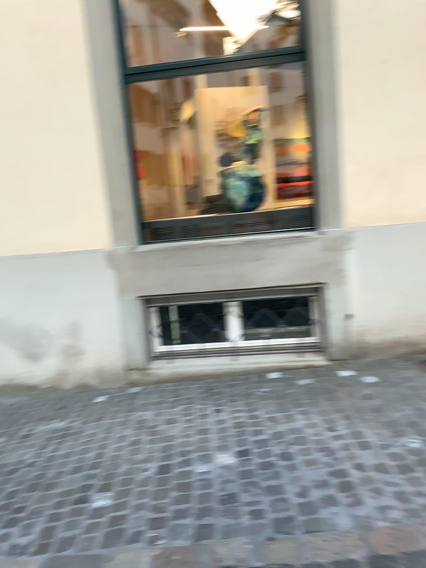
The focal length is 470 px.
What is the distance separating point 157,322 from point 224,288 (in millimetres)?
690

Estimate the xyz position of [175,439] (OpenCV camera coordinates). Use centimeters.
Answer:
(-23, 99, 289)

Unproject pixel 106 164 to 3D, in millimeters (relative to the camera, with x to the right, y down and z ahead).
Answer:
(-838, -902, 3740)

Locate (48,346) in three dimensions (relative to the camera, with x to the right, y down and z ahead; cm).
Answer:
(-137, 57, 395)

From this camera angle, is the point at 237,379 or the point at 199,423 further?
the point at 237,379

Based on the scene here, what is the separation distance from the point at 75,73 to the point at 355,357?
311 centimetres

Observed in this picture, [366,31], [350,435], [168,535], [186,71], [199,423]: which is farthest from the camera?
[186,71]

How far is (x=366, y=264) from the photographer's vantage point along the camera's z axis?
3.68 metres

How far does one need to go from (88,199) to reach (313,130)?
182 centimetres

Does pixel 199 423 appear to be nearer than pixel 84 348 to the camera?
Yes

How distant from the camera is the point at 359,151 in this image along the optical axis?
11.7ft

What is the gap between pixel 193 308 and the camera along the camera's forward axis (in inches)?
161

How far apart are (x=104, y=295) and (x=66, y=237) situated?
1.82 feet

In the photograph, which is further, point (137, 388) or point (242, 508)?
point (137, 388)

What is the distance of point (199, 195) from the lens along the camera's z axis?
4.10 metres

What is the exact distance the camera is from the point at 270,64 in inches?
145

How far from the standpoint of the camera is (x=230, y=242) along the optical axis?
148 inches

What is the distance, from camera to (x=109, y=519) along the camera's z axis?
223 centimetres

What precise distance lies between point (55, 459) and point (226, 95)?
123 inches

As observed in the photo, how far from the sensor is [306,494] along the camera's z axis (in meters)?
2.19

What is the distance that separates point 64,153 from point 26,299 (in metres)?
1.24

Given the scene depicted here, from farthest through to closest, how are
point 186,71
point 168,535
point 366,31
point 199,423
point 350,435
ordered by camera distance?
point 186,71 > point 366,31 > point 199,423 > point 350,435 > point 168,535

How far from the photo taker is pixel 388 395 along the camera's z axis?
3.06 meters
